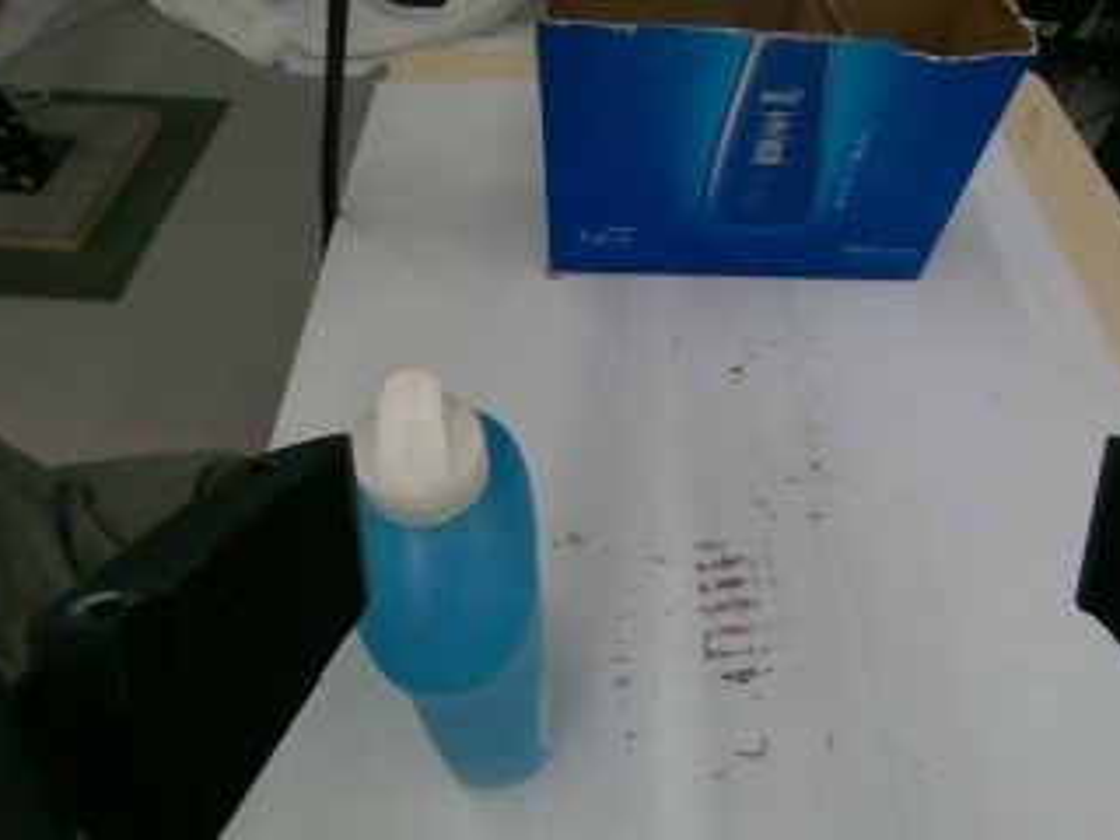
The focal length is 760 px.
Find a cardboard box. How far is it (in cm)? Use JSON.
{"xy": [768, 127], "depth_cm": 40.6}
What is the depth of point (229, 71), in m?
1.703
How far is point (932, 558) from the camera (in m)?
0.389
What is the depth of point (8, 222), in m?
1.357
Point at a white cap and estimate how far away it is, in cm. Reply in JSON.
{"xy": [421, 460], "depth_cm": 18.1}
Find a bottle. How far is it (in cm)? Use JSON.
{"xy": [453, 617], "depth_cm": 19.4}
